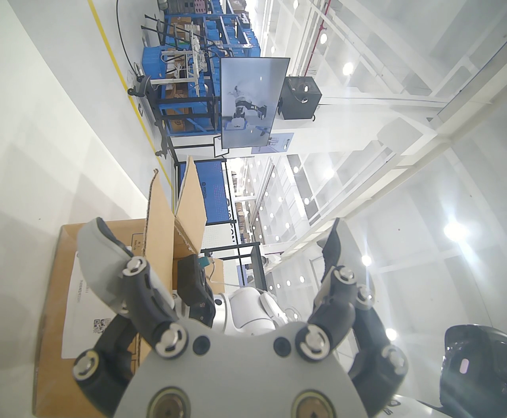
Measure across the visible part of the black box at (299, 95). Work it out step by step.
Actual span ~ 76.6 cm
Edge pixels: (299, 76), (299, 119)
Span in the image = 119 - 76 = 43 px
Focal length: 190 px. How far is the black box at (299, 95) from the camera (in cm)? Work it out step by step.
Distance from the camera = focal length * actual span / span in the image = 190 * 76.6 / 43 = 338.5 cm
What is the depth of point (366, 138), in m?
3.998
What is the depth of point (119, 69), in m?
1.800
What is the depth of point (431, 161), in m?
3.645
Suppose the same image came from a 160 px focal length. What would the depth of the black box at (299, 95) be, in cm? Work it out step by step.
Distance from the camera = focal length * actual span / span in the image = 160 * 76.6 / 43 = 285.0 cm
